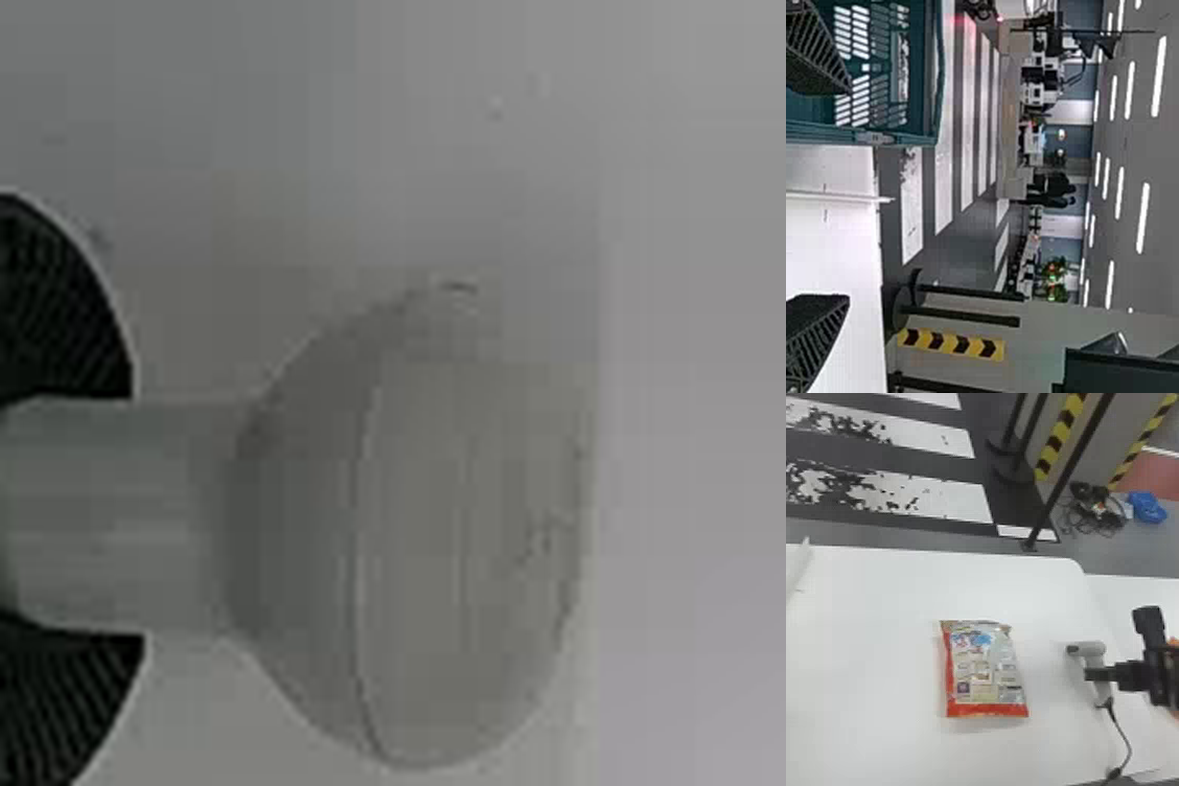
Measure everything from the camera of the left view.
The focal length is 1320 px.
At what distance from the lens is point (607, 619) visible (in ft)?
0.796

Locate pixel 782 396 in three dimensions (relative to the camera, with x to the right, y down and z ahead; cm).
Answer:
(7.8, 0.1, 25.5)

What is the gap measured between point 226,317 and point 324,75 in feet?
0.150

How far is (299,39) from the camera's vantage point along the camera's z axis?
0.235m

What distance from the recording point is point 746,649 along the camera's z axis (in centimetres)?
24.9

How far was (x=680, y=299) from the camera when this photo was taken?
0.251 metres

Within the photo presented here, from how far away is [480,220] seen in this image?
241 millimetres

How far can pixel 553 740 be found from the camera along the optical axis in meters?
0.238

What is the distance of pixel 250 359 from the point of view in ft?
0.753

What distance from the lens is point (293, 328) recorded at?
0.760 feet

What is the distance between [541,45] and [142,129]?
2.92 inches

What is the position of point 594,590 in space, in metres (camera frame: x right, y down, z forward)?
(0.038, 0.037, 0.242)

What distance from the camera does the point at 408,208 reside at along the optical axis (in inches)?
9.38

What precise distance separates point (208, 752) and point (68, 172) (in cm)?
9.9

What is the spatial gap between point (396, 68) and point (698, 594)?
0.113 m

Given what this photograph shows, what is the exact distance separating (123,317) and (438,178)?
6.0 cm

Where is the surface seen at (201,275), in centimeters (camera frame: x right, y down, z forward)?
(-3.1, -1.9, 22.9)

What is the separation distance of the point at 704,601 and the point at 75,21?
0.496ft
